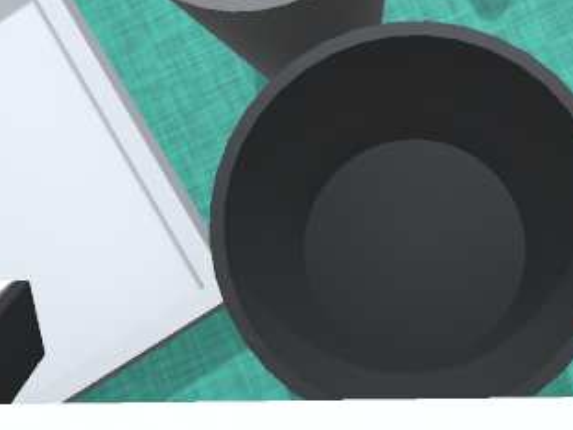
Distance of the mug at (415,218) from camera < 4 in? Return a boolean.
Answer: False
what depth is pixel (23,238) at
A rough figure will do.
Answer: 10 in.
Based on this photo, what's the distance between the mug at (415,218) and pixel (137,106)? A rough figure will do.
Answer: 4 in.
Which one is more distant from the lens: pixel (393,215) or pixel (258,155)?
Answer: Pixel (393,215).
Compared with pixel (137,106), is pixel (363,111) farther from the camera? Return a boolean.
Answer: False
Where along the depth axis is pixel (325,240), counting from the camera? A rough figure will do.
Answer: 9 in.
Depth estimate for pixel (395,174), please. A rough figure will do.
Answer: 9 in.
